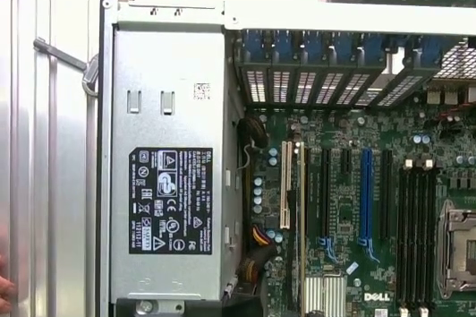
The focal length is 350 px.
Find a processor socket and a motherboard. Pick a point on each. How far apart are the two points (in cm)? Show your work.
Processor socket: at (471, 236), depth ≈ 36.1 cm
Motherboard: at (410, 252), depth ≈ 36.0 cm
Gap in the image plane ≈ 6.6 cm
Depth gap = 36.1 - 36.0 = 0.1 cm
Distance = √(gap in the image plane² + depth gap²) = √(6.6² + 0.1²) = 6.6 cm
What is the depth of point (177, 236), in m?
0.212
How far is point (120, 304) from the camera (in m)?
0.211
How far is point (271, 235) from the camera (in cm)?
35.2
